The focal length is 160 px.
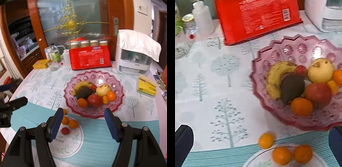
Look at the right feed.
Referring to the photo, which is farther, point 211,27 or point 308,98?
point 211,27

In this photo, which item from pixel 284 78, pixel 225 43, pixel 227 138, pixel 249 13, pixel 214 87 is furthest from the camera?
pixel 225 43

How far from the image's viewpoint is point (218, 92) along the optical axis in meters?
0.424

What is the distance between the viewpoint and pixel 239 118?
38.0 centimetres

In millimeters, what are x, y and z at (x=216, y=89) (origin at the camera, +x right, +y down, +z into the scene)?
(-111, 15, 430)

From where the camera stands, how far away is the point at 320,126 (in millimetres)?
291

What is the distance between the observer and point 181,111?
393mm

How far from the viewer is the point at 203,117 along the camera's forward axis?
1.257 ft

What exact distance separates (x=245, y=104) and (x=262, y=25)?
26.2 centimetres

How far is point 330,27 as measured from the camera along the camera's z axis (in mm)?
548

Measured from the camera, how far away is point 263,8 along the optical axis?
1.559 ft

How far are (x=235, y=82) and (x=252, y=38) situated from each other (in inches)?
6.84

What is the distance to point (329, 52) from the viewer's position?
1.402ft

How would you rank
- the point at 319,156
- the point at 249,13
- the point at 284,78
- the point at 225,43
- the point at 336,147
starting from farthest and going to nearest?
the point at 225,43 > the point at 249,13 > the point at 284,78 > the point at 319,156 > the point at 336,147

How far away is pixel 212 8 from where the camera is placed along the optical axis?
0.609m

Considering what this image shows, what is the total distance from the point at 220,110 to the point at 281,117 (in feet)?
0.542

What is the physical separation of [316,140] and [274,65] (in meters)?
0.203

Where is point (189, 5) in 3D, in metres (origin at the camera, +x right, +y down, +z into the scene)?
(-0.257, -0.290, 0.521)

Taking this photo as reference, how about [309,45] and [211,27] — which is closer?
[309,45]

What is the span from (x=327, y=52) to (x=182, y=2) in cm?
52.4

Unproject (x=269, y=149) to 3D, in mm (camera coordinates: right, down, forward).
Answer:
(22, 142, 335)

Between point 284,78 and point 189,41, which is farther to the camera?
point 189,41

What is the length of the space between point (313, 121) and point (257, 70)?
6.79 inches
